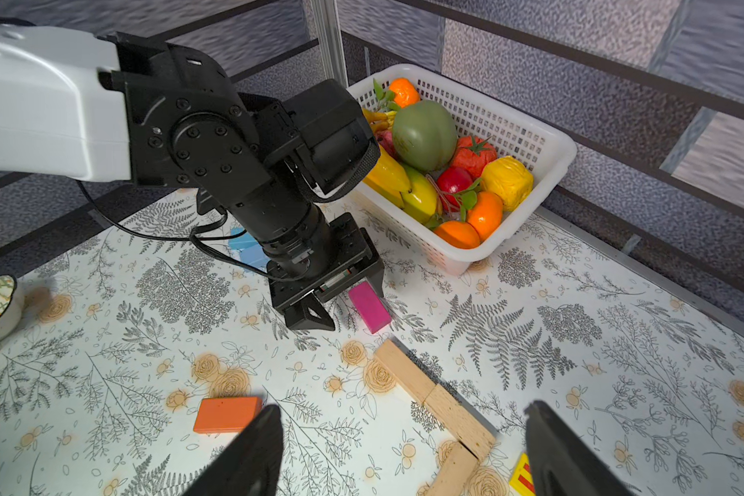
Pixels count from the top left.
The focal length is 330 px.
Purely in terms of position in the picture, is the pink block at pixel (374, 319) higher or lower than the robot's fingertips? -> higher
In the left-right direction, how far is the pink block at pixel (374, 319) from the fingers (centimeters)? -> 3.3 cm left
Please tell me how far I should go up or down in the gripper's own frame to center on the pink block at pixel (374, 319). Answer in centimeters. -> 17.0 cm down
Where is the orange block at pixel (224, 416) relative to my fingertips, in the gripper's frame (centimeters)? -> 18.8 cm left, then 22.9 cm down, then 16.7 cm forward
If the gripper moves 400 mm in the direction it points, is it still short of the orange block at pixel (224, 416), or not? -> no
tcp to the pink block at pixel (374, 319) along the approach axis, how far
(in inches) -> roughly 9.5 in
